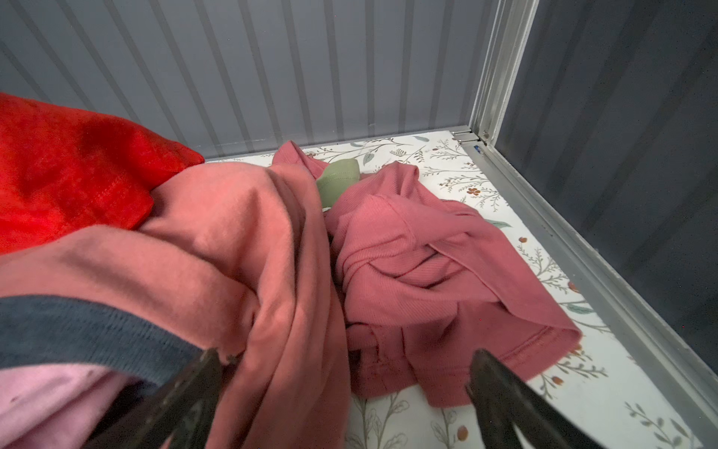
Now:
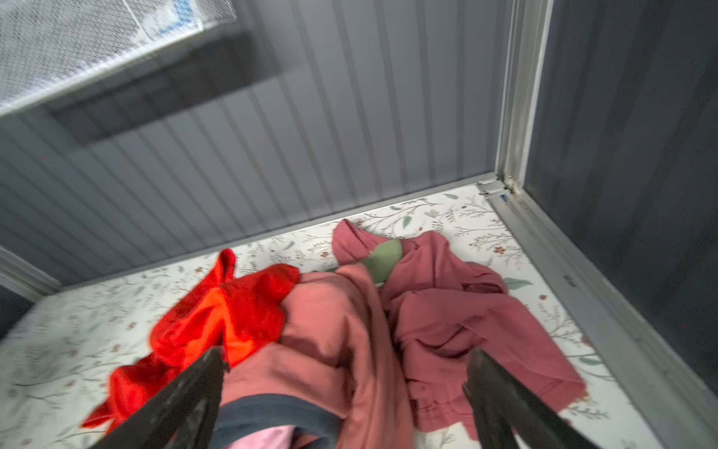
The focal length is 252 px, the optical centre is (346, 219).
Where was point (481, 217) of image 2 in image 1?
[454, 159]
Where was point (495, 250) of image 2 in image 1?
[468, 191]
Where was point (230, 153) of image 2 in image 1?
[138, 24]
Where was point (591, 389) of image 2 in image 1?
[584, 341]
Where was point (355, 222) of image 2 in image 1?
[306, 153]
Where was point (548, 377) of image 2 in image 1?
[534, 325]
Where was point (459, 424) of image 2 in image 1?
[416, 388]
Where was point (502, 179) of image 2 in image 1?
[475, 132]
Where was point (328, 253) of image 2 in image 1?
hidden
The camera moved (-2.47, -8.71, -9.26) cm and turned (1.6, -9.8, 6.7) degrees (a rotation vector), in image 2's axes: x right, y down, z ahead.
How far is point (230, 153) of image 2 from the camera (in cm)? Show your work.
In image 1: (138, 24)
Lens distortion: small, but non-square pixels can throw off triangulation
Depth by eye ≈ 48.5 cm
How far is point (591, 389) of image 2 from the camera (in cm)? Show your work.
In image 1: (584, 341)
Lens distortion: small, but non-square pixels can throw off triangulation
Depth by eye ≈ 24.1 cm
